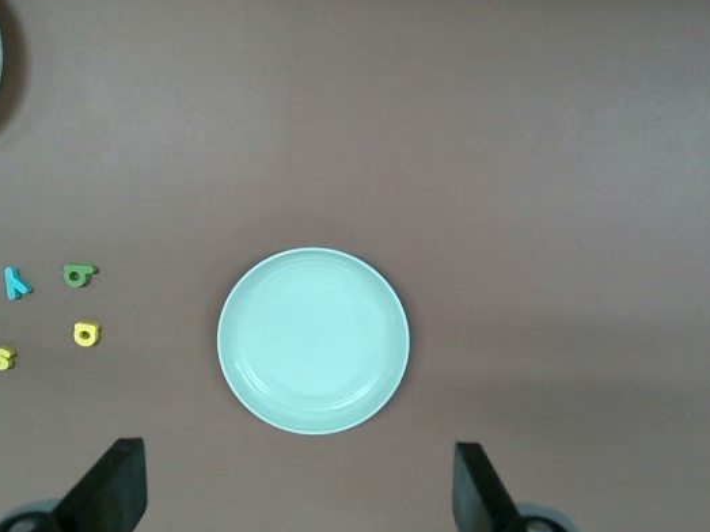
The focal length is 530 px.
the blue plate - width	19.8cm.
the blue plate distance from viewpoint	56.0cm.
